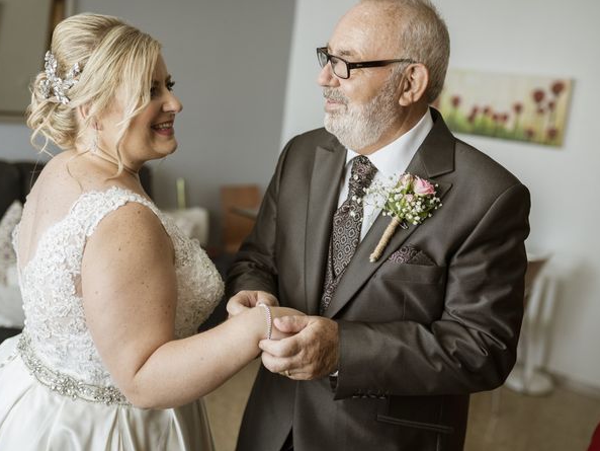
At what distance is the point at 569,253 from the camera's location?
196 inches

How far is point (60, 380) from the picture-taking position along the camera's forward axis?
1.68 m

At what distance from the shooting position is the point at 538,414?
4.43 metres

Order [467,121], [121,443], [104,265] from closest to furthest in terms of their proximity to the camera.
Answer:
[104,265], [121,443], [467,121]

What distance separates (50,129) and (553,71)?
4.28m

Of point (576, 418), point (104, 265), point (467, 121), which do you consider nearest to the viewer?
point (104, 265)

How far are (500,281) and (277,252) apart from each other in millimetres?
663

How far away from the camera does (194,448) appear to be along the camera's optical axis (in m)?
1.84

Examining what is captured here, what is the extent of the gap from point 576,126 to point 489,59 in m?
0.87

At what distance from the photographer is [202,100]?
18.4 feet

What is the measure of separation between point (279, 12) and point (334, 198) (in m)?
4.70

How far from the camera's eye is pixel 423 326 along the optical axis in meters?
1.60

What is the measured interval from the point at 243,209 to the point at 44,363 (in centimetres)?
399

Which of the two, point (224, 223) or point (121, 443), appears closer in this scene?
point (121, 443)

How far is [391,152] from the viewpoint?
1820mm

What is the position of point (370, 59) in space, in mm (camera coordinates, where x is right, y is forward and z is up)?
(196, 1785, 459)

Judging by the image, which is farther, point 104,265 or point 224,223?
point 224,223

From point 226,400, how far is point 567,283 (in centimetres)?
277

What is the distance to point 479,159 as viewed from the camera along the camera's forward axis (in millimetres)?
1696

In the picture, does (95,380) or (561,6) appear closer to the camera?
(95,380)

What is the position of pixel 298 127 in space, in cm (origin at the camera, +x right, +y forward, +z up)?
(-1, 634, 97)

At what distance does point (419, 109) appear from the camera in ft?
6.06

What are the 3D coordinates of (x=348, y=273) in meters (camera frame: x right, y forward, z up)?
(0.13, 1.69, -0.12)
